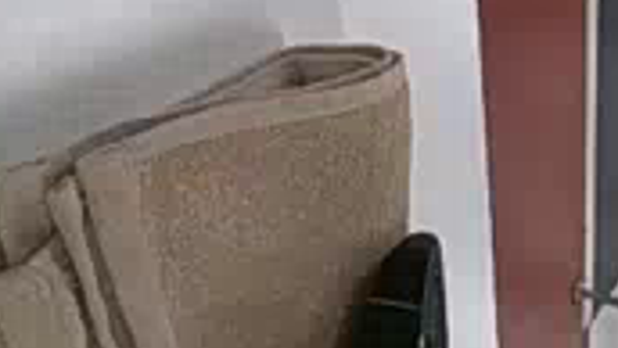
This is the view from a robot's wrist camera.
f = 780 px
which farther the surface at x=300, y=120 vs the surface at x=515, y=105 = surface at x=515, y=105
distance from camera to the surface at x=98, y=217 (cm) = 23.4
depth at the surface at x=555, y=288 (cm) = 326.8
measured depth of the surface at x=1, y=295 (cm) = 21.9
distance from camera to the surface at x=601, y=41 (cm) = 311.8
